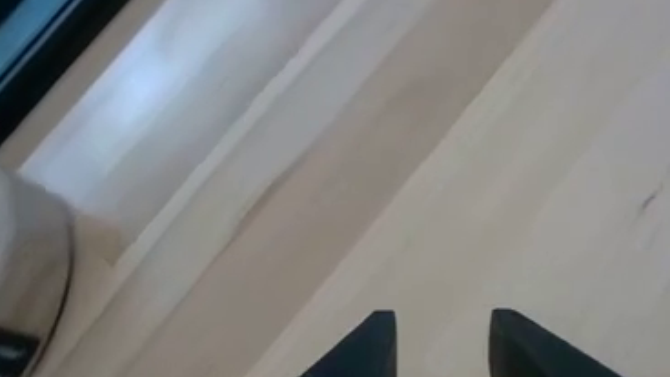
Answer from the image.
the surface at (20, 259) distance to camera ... 10.3 in
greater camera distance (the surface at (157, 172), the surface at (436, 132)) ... The surface at (157, 172)
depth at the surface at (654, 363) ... 6.0 in
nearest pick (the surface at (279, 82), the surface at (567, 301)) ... The surface at (567, 301)
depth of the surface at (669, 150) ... 7.1 in
